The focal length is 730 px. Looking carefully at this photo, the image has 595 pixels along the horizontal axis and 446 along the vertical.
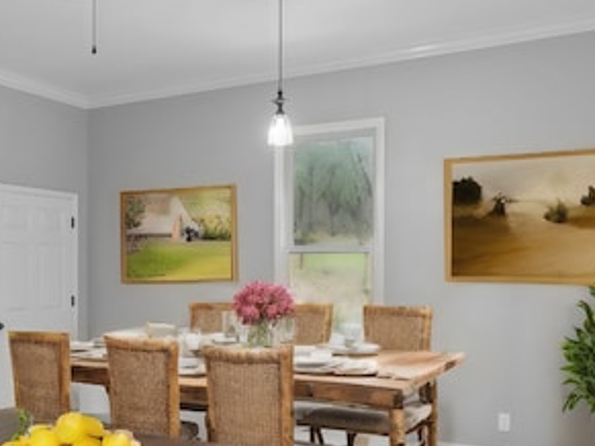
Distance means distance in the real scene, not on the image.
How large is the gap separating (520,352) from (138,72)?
335 cm

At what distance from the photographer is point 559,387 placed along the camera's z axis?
14.6ft

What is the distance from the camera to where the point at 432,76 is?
4.90 m

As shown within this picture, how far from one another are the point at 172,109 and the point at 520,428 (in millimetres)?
3490

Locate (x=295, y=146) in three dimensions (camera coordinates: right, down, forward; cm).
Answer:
(-3, -55, 537)

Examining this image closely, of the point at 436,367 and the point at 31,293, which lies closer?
the point at 436,367

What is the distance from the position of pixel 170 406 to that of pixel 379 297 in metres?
2.25

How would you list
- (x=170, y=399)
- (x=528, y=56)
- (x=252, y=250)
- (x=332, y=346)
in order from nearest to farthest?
1. (x=170, y=399)
2. (x=332, y=346)
3. (x=528, y=56)
4. (x=252, y=250)

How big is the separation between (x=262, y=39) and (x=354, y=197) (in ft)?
4.08

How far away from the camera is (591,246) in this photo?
4.40m

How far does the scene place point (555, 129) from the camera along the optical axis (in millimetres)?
4547

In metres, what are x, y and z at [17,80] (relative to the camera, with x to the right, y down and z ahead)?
(-2.16, -1.09, 5.50)

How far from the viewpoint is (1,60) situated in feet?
16.7

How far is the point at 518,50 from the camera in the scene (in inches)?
184

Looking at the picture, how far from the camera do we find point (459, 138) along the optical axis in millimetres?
4792

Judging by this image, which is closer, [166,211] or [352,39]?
[352,39]

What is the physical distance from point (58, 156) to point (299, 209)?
2126mm

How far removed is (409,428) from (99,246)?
12.0ft

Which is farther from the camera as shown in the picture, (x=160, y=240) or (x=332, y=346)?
(x=160, y=240)

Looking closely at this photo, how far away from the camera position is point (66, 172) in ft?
19.7

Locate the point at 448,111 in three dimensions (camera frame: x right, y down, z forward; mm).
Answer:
(967, -713, 4830)

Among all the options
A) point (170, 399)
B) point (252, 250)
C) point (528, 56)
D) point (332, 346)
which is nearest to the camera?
point (170, 399)

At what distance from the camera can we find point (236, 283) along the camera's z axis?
218 inches
